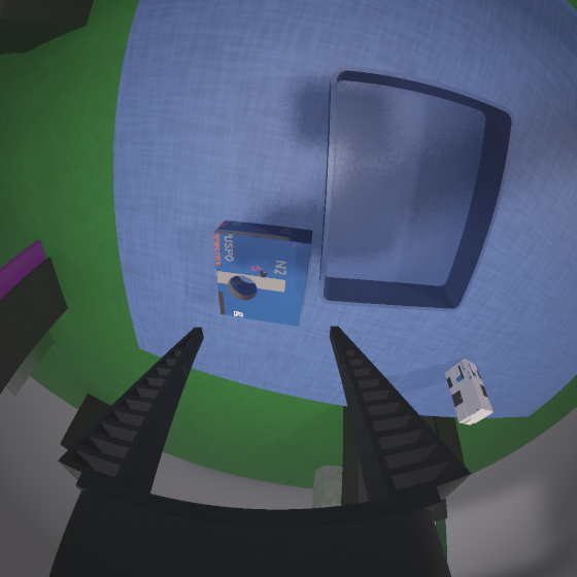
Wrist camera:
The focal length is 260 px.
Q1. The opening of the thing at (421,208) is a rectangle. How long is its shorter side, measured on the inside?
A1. Approx. 0.12m.

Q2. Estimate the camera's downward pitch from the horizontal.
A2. Approx. 54 deg.

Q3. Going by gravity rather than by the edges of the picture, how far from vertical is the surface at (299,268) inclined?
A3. Approx. 90 deg.

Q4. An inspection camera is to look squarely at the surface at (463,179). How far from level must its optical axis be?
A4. Approx. 90 deg.

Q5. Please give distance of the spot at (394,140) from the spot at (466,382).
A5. Approx. 0.29m.

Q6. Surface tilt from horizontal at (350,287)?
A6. Approx. 90 deg.

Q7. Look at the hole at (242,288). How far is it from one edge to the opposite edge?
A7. Approx. 0.03m.

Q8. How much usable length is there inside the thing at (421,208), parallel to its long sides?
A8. Approx. 0.16m.

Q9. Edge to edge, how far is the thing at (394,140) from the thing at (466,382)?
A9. Approx. 0.14m.

